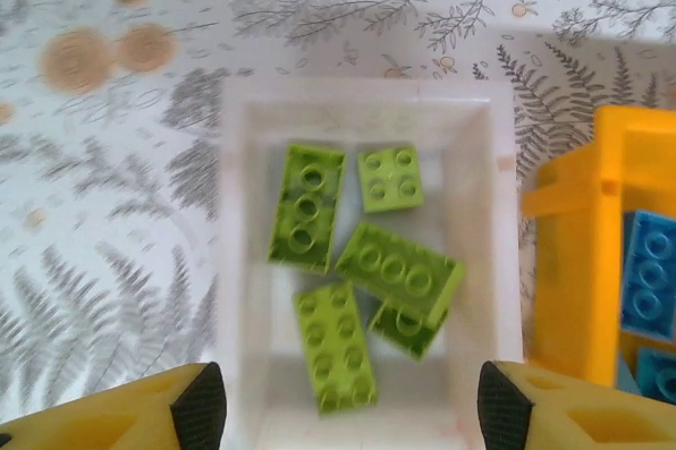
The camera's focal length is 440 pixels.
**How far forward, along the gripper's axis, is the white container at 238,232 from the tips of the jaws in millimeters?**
86 millimeters

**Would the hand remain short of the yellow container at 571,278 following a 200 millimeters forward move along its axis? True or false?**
false

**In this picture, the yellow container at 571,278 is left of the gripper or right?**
right

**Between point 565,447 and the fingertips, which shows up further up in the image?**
the fingertips

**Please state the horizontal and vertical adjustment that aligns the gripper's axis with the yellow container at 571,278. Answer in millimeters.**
right: 107 millimeters, down: 44 millimeters

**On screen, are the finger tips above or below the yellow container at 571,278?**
below

